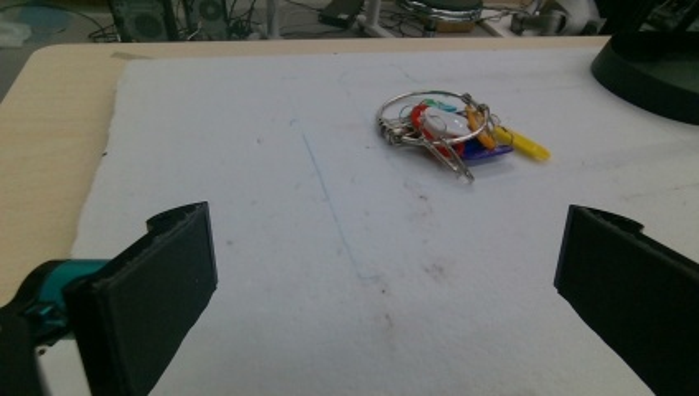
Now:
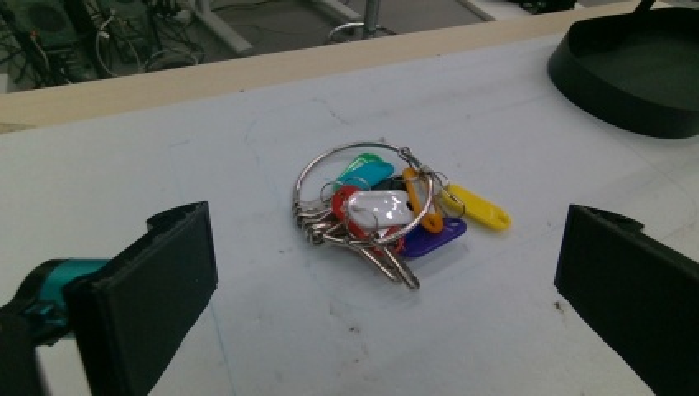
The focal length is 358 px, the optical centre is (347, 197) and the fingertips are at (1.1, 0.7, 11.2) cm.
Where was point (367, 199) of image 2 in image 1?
[439, 113]
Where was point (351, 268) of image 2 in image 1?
[421, 164]
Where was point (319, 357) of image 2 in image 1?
[396, 208]
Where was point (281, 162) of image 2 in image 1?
[367, 97]
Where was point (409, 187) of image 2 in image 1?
[469, 115]
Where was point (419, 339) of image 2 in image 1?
[472, 210]
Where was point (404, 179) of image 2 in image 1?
[465, 111]
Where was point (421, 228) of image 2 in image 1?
[477, 141]
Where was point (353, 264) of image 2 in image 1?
[422, 162]
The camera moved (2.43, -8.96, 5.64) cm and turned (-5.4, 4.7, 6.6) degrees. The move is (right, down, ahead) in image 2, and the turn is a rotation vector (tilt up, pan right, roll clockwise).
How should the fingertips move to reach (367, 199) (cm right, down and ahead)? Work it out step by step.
Match in image 1: (439, 113)
Lens distortion: small
Without the rotation = (439, 113) rotated by (5.4, -4.7, -6.6) degrees = (398, 70)
Parallax in y = 70 − 199 = -129 px
Pixels from centre = 70 − 197 = -127 px
Depth = (focal length × move down − pixels from centre × move ahead) ÷ parallax = (358 × (-8.96) − (-127) × 5.64) ÷ (-129) = (-3207.68 − (-716.28)) ÷ (-129) = -2491.4 ÷ (-129) = 19.3 cm
Right of the camera = (x − centre x) × depth ÷ focal length = (367 − 347) × 19.3 ÷ 358 = 1.1 cm
Down from the camera = (y − centre y) × depth ÷ focal length = (199 − 197) × 19.3 ÷ 358 = 0.1 cm
Offset = (right, down, depth) − fingertips = (1.1, 0.1, 19.3) − (1.1, 0.7, 11.2) = (0.0, -0.6, 8.1) cm
Between the fingers? no
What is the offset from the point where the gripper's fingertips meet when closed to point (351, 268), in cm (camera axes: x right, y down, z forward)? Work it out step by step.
Match in image 1: (421, 164)
Lens distortion: small
Without the rotation = (421, 164) rotated by (5.4, -4.7, -6.6) degrees = (385, 124)
Parallax in y = 124 − 268 = -144 px
Pixels from centre = 124 − 197 = -73 px
Depth = (focal length × move down − pixels from centre × move ahead) ÷ parallax = (358 × (-8.96) − (-73) × 5.64) ÷ (-144) = (-3207.68 − (-411.72)) ÷ (-144) = -2795.96 ÷ (-144) = 19.4 cm
Right of the camera = (x − centre x) × depth ÷ focal length = (351 − 347) × 19.4 ÷ 358 = 0.2 cm
Down from the camera = (y − centre y) × depth ÷ focal length = (268 − 197) × 19.4 ÷ 358 = 3.8 cm
Offset = (right, down, depth) − fingertips = (0.2, 3.8, 19.4) − (1.1, 0.7, 11.2) = (-0.9, 3.1, 8.2) cm
Between the fingers? no
